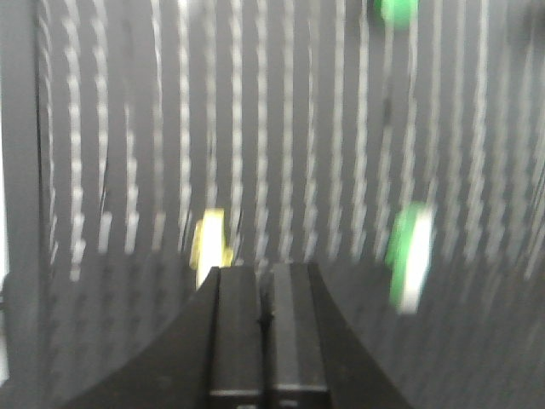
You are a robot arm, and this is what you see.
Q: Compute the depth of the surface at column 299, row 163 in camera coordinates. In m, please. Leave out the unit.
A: 0.279
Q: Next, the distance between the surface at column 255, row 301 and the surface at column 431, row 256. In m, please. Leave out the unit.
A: 0.236
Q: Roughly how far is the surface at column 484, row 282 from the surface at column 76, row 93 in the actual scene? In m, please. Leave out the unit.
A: 0.305
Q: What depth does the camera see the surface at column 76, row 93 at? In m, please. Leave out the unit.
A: 0.258
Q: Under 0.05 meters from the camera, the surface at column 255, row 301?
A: No
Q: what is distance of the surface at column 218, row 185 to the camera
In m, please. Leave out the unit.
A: 0.272
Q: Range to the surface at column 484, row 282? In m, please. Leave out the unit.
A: 0.305
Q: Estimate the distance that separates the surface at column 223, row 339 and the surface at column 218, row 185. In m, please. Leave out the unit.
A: 0.194
